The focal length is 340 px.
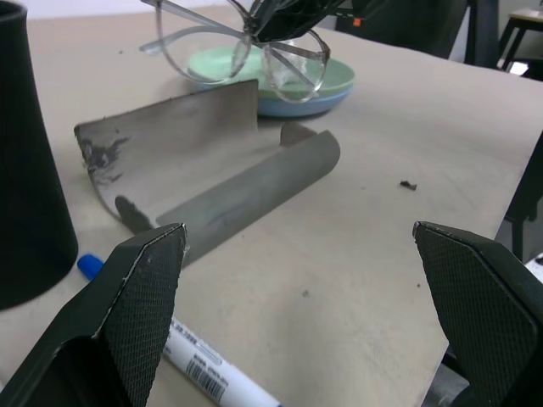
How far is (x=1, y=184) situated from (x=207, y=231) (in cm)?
8.9

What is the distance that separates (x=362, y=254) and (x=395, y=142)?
16.4 cm

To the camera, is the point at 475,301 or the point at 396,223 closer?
the point at 475,301

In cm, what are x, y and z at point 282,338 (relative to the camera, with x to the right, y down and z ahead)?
(0.5, 5.9, 14.8)

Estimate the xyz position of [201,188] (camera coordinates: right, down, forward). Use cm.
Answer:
(-5.0, -1.3, 23.8)

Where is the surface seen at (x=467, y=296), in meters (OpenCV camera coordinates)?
(0.044, 0.020, 0.074)

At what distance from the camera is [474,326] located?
72 mm

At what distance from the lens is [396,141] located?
31.7 centimetres

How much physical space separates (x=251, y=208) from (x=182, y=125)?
3.29 inches

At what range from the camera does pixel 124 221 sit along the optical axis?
199 mm

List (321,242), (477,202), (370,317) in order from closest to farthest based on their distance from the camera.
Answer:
(370,317) → (321,242) → (477,202)

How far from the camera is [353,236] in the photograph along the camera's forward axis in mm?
206

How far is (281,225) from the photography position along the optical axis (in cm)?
21.0

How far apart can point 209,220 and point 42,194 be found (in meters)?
0.076

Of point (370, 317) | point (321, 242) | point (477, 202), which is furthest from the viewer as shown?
point (477, 202)

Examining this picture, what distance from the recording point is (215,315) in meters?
0.155

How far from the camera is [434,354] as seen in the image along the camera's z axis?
0.480 feet

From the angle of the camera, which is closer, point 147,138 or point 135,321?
point 135,321

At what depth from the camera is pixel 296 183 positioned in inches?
8.98

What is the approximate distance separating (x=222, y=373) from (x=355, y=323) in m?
0.068

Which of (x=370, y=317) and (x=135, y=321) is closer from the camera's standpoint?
(x=135, y=321)

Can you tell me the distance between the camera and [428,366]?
14.2cm
